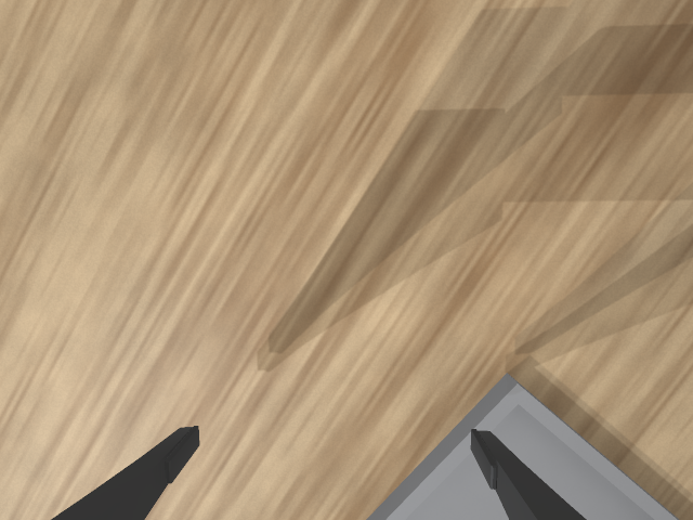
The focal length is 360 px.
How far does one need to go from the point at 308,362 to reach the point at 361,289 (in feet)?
0.13

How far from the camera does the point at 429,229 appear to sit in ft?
0.49

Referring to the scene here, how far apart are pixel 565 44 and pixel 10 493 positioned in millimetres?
315

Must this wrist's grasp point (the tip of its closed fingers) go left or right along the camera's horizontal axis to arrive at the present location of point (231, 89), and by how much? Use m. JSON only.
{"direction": "left", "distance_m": 0.042}

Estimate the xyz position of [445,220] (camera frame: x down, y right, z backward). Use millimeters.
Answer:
(-16, 41, -148)

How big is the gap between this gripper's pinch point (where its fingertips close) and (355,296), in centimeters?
5.5

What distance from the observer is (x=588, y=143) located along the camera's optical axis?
14.3 cm

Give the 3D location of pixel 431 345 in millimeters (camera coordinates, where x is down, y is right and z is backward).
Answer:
(37, 37, -154)

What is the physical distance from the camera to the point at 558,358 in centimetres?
15.3

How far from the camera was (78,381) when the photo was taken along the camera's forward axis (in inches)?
6.38

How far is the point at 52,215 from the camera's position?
0.506 ft

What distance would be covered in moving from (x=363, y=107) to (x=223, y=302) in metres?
0.10

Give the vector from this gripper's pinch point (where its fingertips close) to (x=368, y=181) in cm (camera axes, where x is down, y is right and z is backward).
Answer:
(-9.6, 1.4, -1.9)

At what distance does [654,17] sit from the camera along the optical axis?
0.451 ft

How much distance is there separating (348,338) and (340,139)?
0.277 feet

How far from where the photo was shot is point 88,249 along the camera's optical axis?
0.15 meters

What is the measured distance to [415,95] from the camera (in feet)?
0.47

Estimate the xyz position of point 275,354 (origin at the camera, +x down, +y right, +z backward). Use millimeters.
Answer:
(42, -31, -157)

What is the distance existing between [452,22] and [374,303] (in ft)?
0.38

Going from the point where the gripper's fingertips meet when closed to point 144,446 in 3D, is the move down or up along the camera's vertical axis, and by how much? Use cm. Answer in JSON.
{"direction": "down", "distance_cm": 2.2}

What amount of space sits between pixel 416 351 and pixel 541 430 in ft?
0.21

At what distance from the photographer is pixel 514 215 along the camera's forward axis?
147 millimetres
